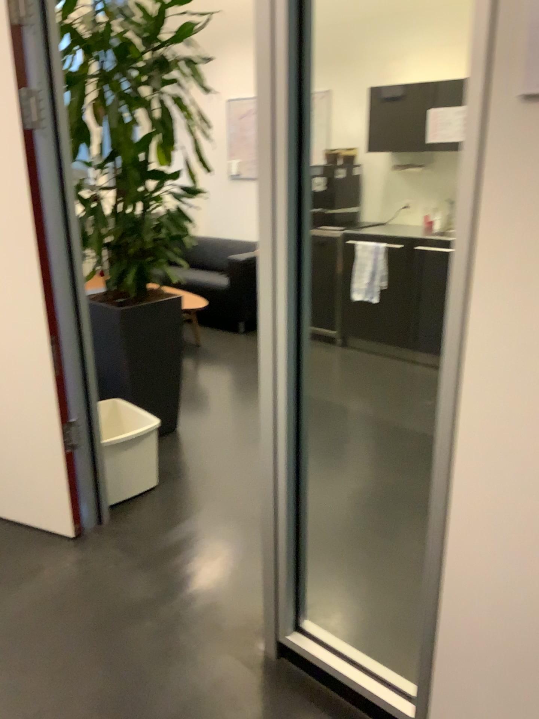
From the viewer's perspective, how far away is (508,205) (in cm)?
103

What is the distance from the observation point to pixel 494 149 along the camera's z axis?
40.2 inches

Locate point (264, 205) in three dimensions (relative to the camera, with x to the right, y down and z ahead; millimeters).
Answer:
(-10, -331, 1358)

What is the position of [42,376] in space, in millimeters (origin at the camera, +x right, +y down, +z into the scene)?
(-825, 90, 2189)

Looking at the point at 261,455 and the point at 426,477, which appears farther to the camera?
the point at 261,455

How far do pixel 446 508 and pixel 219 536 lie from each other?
127 cm

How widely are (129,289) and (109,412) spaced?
0.58 metres

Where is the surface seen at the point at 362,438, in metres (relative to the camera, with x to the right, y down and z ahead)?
(0.49, 0.45, 3.13)

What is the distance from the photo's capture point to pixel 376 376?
3975 millimetres

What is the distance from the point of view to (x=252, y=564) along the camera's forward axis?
215 centimetres

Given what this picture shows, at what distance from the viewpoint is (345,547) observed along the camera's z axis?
226 centimetres

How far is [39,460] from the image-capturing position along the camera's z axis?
2.32 metres

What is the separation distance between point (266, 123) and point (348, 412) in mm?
2332

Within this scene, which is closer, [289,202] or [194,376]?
[289,202]

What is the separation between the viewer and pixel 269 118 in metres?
1.30

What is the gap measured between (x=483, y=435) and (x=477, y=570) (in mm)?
297

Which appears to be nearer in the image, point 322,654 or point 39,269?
point 322,654

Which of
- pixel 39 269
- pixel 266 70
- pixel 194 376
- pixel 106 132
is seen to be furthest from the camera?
pixel 194 376

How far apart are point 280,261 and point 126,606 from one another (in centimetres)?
128

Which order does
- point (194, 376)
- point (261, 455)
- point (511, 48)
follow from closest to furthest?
point (511, 48)
point (261, 455)
point (194, 376)

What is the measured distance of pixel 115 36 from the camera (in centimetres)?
256

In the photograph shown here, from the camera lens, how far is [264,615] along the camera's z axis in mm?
1736

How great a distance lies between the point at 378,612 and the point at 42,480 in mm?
1349
